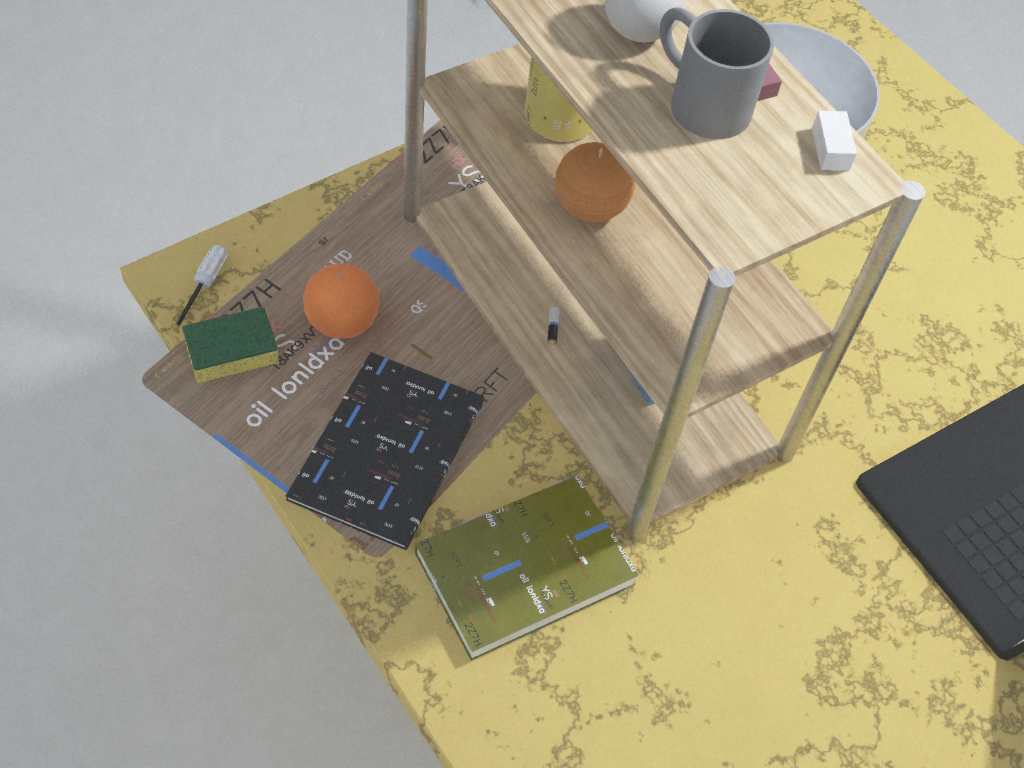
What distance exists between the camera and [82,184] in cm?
232.6

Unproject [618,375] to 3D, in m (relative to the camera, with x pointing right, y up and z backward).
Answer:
(0.114, 0.009, -1.427)

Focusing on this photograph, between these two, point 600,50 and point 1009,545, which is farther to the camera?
point 1009,545

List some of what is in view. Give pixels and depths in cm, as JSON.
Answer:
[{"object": "block", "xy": [834, 140], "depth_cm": 105.1}]

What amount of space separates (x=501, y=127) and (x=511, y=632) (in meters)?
0.50

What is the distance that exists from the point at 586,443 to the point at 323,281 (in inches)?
12.62

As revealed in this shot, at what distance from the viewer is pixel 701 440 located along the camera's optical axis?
138.9 centimetres

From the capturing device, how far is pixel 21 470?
200.8cm

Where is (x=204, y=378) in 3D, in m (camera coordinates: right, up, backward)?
(-0.319, 0.006, -1.384)

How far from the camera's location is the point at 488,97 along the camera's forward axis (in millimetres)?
1359

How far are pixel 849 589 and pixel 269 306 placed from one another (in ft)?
2.22

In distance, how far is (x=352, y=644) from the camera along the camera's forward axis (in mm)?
1897

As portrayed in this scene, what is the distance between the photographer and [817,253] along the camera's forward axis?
5.104ft

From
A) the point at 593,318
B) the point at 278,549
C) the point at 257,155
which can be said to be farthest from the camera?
the point at 257,155

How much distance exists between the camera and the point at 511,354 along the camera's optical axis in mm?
1437

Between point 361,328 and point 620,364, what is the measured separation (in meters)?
0.28

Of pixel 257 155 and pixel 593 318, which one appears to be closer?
pixel 593 318

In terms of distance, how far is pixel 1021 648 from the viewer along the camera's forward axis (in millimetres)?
1249
